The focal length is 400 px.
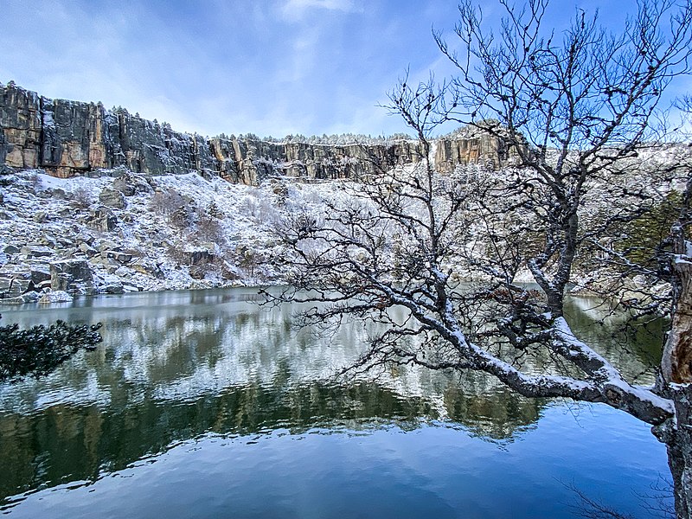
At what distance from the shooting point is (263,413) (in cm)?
1162

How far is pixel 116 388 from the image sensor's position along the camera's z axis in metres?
13.9

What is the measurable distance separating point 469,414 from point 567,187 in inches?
350

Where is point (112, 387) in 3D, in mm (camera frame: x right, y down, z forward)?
(-8311, 4532, 14047)

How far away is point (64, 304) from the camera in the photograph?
134ft

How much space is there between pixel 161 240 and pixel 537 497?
77.3 metres

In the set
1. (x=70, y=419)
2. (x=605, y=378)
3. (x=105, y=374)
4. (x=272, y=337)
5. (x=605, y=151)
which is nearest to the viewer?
(x=605, y=378)

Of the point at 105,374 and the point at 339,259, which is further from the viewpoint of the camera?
the point at 105,374

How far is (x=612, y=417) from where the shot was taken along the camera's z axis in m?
10.7

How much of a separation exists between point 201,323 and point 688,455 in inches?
1089

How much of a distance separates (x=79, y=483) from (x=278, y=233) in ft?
23.5

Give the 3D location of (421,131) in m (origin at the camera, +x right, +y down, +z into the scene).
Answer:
(0.84, -1.42, 4.39)

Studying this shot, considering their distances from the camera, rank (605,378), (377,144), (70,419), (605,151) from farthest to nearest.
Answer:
(70,419), (377,144), (605,151), (605,378)

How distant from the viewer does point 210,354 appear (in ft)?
61.6

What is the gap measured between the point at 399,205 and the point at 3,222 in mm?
80882

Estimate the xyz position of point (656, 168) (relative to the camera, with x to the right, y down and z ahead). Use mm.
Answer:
(3528, -1038, 4500)

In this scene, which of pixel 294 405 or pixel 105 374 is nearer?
pixel 294 405

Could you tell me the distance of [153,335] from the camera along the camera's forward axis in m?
23.2

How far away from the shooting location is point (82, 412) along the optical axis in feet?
38.0

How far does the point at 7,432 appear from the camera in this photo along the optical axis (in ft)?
33.1

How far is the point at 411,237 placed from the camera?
4.98m

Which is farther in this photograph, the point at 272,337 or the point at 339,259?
the point at 272,337

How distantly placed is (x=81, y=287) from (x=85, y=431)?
49.6m
